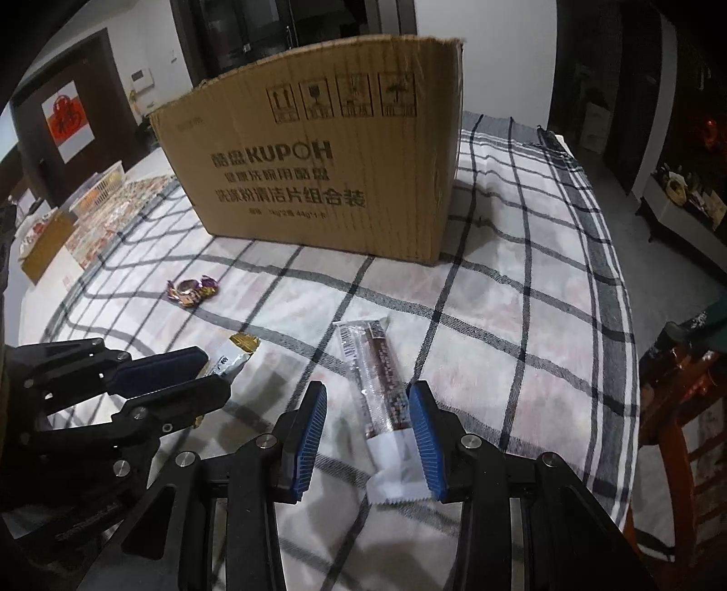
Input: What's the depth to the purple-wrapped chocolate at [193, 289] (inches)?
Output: 7.7 in
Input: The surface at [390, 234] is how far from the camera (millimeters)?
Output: 181 mm
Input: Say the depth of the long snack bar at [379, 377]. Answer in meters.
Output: 0.138 m
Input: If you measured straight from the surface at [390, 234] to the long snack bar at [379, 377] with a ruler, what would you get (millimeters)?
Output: 95 mm
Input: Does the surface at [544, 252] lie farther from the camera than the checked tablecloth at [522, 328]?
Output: yes
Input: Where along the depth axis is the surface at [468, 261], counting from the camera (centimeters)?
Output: 19.4 cm
